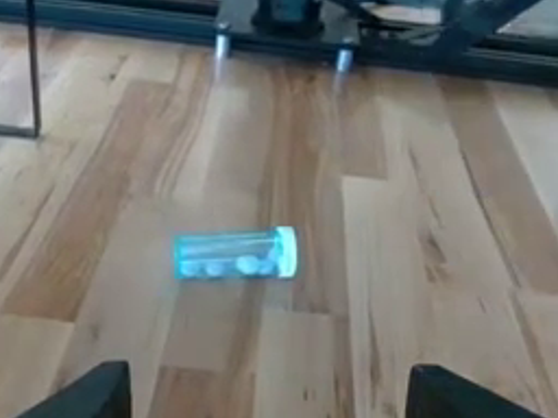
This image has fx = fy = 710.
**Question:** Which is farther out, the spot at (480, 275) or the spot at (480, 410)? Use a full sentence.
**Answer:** In this photo, of the spot at (480, 275) and the spot at (480, 410), the more distant one is the spot at (480, 275).

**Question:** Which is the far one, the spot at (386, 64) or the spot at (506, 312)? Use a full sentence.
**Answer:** Of the spot at (386, 64) and the spot at (506, 312), the one with the larger depth is the spot at (386, 64).

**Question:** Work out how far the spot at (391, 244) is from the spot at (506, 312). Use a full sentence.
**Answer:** A straight line from the spot at (391, 244) to the spot at (506, 312) would be 7.5 cm long.

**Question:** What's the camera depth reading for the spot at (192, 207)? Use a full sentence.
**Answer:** Measured from the camera, the spot at (192, 207) is 42.2 cm away.

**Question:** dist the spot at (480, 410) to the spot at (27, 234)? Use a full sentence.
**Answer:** Going straight from the spot at (480, 410) to the spot at (27, 234) covers 33.5 cm.

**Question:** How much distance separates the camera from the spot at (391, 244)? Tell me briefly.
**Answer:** The spot at (391, 244) is at a depth of 41.8 cm.

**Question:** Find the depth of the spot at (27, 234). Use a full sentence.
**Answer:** The picture puts the spot at (27, 234) at a depth of 38.0 cm.

